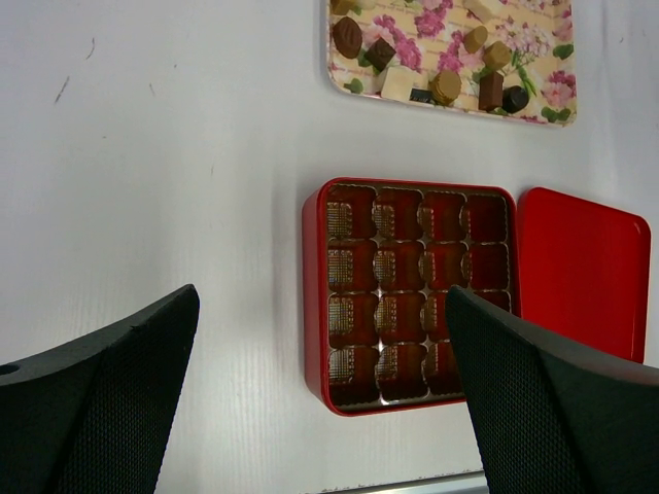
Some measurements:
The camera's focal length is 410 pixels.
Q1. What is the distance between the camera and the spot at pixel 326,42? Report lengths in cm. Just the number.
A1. 37.3

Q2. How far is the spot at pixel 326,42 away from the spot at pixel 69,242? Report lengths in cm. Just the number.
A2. 27.8

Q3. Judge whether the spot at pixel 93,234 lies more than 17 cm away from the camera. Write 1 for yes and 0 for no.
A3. 1

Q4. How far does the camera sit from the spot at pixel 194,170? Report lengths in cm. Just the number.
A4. 33.2

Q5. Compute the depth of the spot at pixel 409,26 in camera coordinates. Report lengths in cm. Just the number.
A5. 40.4

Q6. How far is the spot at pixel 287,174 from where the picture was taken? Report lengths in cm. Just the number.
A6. 35.7

